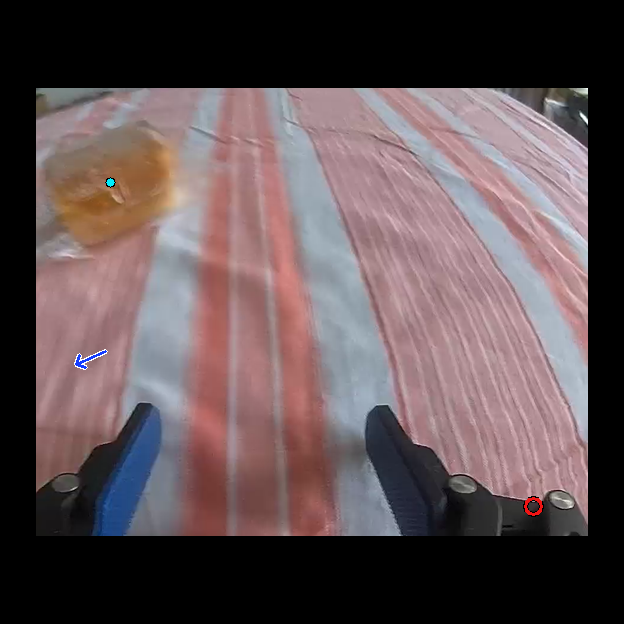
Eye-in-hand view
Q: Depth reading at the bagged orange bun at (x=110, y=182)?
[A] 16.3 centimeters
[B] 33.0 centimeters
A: [A] 16.3 centimeters
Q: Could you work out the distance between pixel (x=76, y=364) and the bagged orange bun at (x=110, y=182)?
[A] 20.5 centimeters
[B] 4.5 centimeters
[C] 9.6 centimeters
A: [C] 9.6 centimeters
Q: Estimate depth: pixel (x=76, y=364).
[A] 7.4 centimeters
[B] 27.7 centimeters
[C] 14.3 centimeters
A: [C] 14.3 centimeters
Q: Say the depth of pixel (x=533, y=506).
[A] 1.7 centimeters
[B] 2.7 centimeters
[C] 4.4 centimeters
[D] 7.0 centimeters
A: [D] 7.0 centimeters
